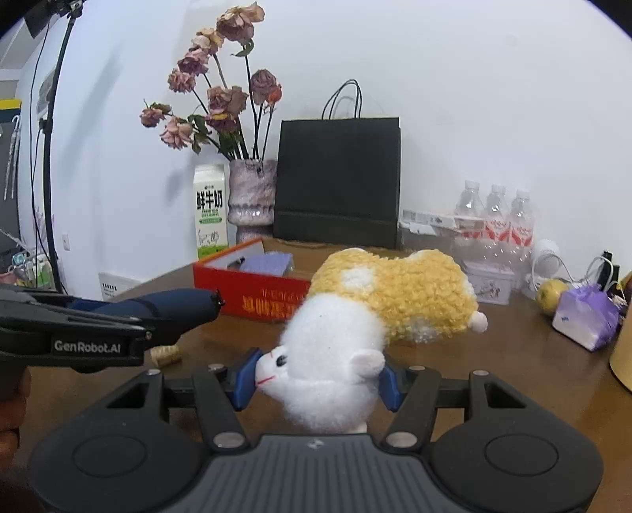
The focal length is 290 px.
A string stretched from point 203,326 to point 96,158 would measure 111.0 centimetres.
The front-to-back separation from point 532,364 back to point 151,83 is 42.1 centimetres.
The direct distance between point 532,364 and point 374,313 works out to 31.0 centimetres.
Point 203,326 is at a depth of 37.7 centimetres.
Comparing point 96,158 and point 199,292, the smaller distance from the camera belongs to point 199,292.
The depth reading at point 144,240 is 91.2 centimetres.
